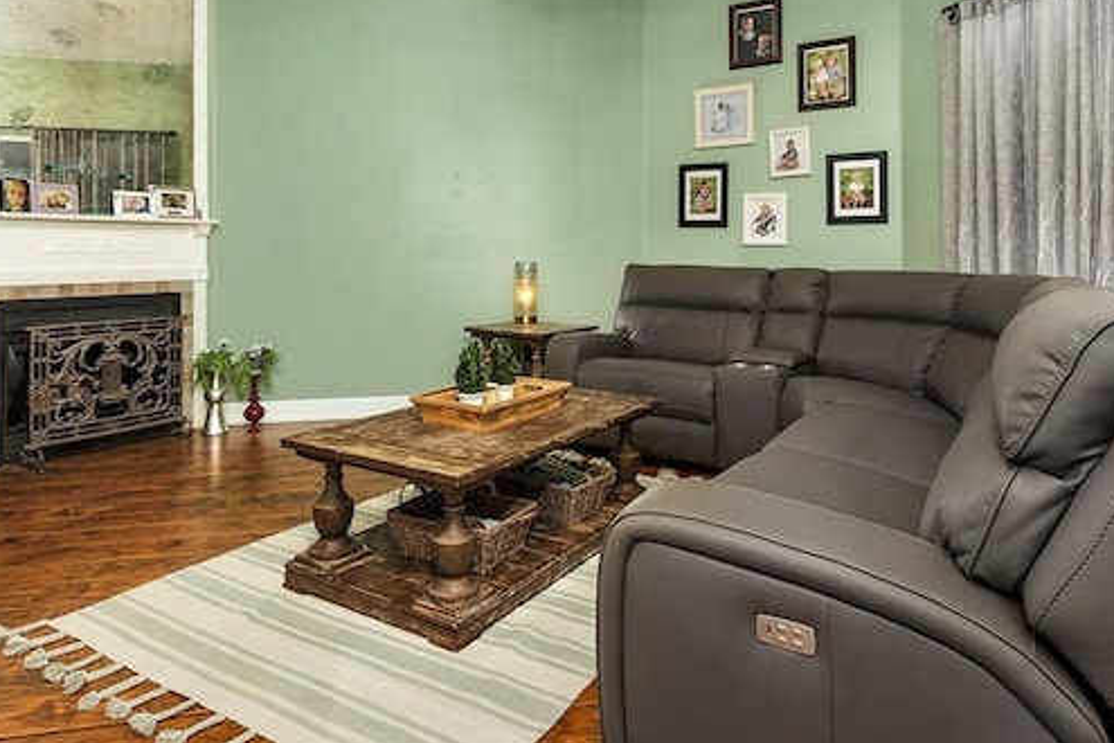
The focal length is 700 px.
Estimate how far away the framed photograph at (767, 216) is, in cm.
432.0
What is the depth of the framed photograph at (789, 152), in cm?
426.2
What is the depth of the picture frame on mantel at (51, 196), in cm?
339.6
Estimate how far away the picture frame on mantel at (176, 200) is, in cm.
377.5
